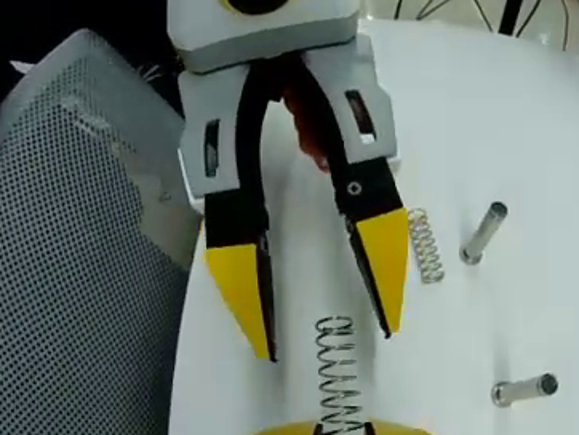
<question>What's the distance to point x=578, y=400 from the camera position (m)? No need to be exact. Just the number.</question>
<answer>0.14</answer>
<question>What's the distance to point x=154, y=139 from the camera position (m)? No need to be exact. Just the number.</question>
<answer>0.27</answer>
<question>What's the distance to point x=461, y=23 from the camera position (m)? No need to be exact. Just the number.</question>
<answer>0.77</answer>
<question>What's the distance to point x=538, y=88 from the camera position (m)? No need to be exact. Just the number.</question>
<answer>0.32</answer>
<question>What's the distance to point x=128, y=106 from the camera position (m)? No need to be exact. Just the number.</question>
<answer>0.24</answer>
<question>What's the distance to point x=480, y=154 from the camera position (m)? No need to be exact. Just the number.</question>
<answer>0.27</answer>
